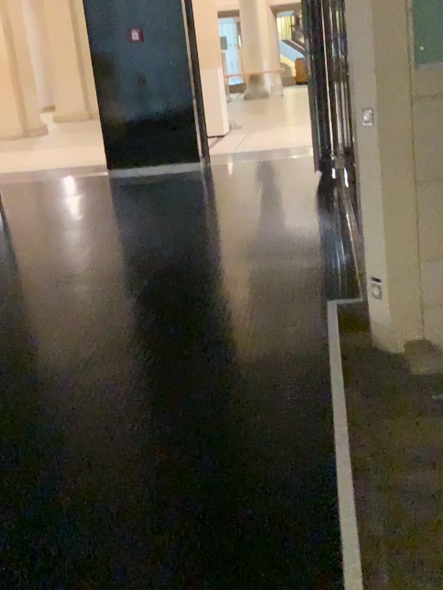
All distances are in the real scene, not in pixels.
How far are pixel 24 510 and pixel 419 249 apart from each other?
84.3 inches

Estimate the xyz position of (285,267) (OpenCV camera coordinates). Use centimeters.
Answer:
(39, -17, 475)

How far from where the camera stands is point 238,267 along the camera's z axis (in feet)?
15.8

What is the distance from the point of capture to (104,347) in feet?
13.2

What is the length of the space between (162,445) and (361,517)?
85cm

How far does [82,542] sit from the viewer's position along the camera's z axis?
2548 millimetres

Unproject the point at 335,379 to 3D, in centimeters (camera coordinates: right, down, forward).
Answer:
(46, 34, 309)

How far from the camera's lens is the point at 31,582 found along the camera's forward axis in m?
2.41

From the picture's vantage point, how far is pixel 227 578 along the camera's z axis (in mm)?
2309

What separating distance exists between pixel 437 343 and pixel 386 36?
1522 millimetres

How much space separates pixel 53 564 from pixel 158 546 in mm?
323

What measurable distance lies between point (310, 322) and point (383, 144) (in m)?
0.98

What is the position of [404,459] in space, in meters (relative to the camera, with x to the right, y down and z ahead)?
(0.69, 0.61, 2.92)

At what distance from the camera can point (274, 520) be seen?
100 inches

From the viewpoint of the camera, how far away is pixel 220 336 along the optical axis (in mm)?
3961

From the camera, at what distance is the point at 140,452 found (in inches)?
119

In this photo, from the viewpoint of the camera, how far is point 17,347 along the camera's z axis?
4126mm
